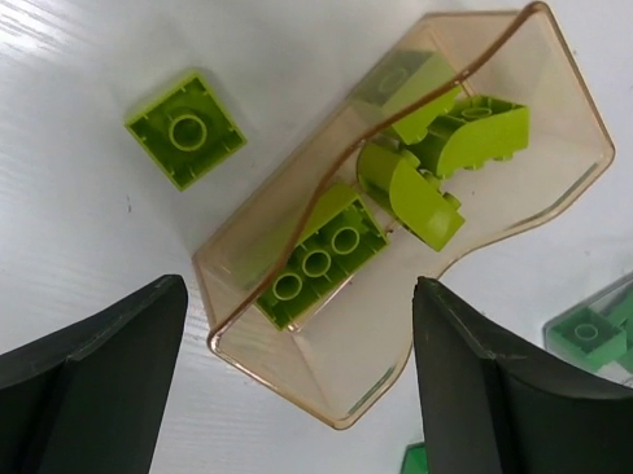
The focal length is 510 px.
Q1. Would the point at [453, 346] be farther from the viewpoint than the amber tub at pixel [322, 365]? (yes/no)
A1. no

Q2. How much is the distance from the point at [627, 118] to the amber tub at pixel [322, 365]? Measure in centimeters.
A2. I'd say 22.1 cm.

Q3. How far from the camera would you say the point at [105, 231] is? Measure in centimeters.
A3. Estimated at 20.6 cm.

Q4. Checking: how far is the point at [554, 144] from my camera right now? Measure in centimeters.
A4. It's 22.3 cm away.

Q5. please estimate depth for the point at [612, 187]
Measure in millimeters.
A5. 308 mm.

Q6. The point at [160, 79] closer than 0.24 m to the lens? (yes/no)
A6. yes

